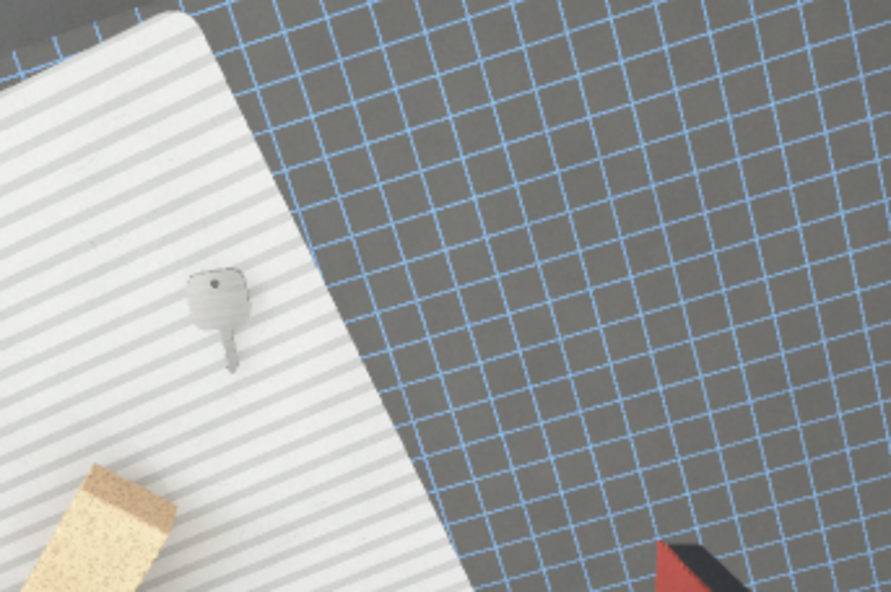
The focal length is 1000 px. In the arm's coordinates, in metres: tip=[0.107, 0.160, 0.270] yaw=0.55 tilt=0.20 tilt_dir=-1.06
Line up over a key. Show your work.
Key: pixel (219, 305)
Spot straight below the gripper: (319, 190)
Offset right in the picture ≈ -0.044 m
Offset up in the picture ≈ -0.053 m
Picture right, in the arm's axes = (cos(yaw), sin(yaw)) = (cos(0.55), sin(0.55)) = (0.853, 0.523)
Picture up, in the arm's axes = (-sin(yaw), cos(yaw)) = (-0.523, 0.853)
Move = offset right * picture right + offset up * picture up = -0.044 * (0.853, 0.523) + (-0.053) * (-0.523, 0.853) = (-0.010, -0.068) m
Target = tip + move = (0.107, 0.160) + (-0.010, -0.068) = (0.097, 0.092) m
Length of the move = sqrt((-0.010)^2 + (-0.068)^2) = 0.069 m
Lined up before the move (within 0.02 m)? 0.069 >= 0.02, so no
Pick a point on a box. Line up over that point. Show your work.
Box: pixel (92, 567)
Spot straight below the gripper: (319, 190)
Offset right in the picture ≈ -0.101 m
Offset up in the picture ≈ -0.172 m
Picture right, in the arm's axes = (cos(yaw), sin(yaw)) = (cos(0.55), sin(0.55)) = (0.853, 0.523)
Picture up, in the arm's axes = (-sin(yaw), cos(yaw)) = (-0.523, 0.853)
Move = offset right * picture right + offset up * picture up = -0.101 * (0.853, 0.523) + (-0.172) * (-0.523, 0.853) = (0.004, -0.200) m
Target = tip + move = (0.107, 0.160) + (0.004, -0.200) = (0.111, -0.040) m
Length of the move = sqrt(0.004^2 + (-0.200)^2) = 0.200 m
Lined up before the move (within 0.02 m)? 0.200 >= 0.02, so no
